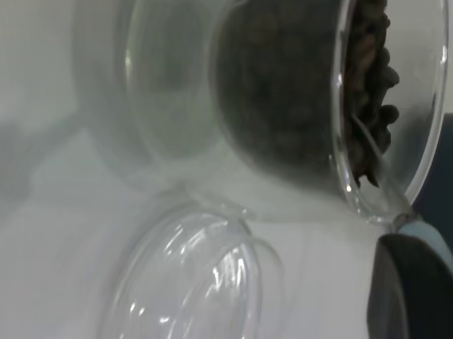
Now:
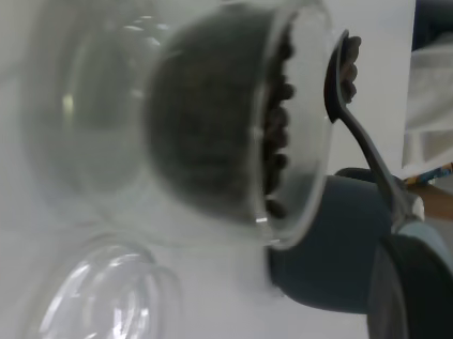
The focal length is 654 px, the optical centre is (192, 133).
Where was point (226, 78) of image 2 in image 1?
[301, 28]
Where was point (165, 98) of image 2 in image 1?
[233, 56]
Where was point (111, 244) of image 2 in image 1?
[193, 212]
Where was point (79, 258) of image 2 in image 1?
[158, 231]
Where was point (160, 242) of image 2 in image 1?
[249, 203]
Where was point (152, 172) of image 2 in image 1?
[226, 139]
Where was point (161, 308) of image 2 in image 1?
[255, 272]
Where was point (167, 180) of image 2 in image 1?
[242, 148]
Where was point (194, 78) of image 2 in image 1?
[264, 30]
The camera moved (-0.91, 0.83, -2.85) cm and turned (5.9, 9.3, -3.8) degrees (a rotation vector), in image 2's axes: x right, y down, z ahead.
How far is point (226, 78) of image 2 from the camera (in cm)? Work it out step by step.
In image 1: (301, 28)
Lens distortion: small
Without the rotation = (301, 28) rotated by (-5.9, -9.3, 3.8) degrees = (198, 101)
Shift in x = 198 - 226 = -28 px
Pixels from centre = 198 - 192 = 6 px
Depth = (focal length * move right - pixels from centre * move ahead) / shift = (654 * (-0.91) - 6 * (-2.85)) / (-28) = (-595.14 - (-17.1)) / (-28) = -578.04 / (-28) = 20.6 cm
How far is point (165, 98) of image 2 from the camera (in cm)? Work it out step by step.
In image 1: (233, 56)
Lens distortion: small
Without the rotation = (233, 56) rotated by (-5.9, -9.3, 3.8) degrees = (129, 123)
Shift in x = 129 - 165 = -36 px
Pixels from centre = 129 - 192 = -63 px
Depth = (focal length * move right - pixels from centre * move ahead) / shift = (654 * (-0.91) - (-63) * (-2.85)) / (-36) = (-595.14 - 179.55) / (-36) = -774.69 / (-36) = 21.5 cm
